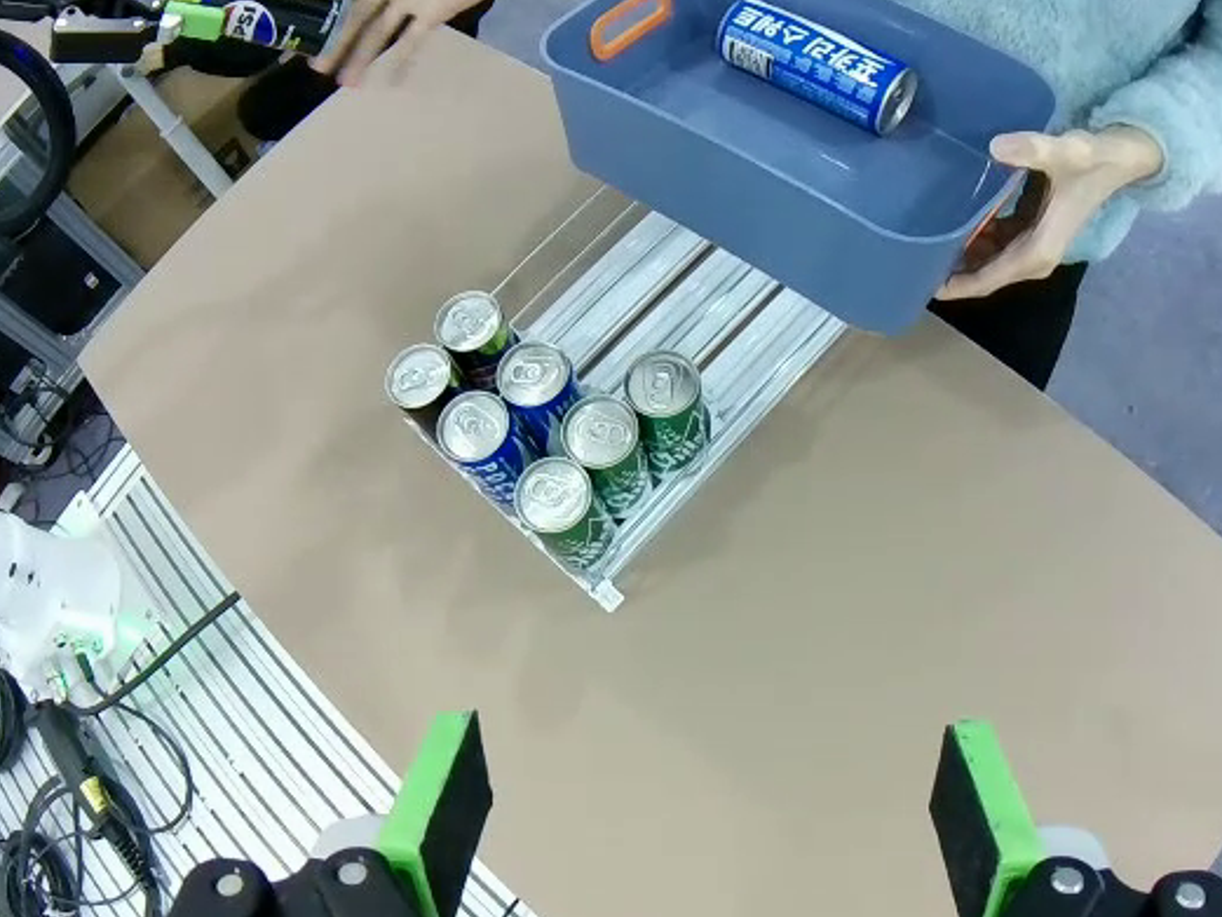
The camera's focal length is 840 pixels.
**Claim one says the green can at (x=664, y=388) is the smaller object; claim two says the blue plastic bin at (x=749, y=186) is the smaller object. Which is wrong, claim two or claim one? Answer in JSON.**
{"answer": "claim two"}

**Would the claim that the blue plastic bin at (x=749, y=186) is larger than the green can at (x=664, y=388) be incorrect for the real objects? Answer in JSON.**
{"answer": "no"}

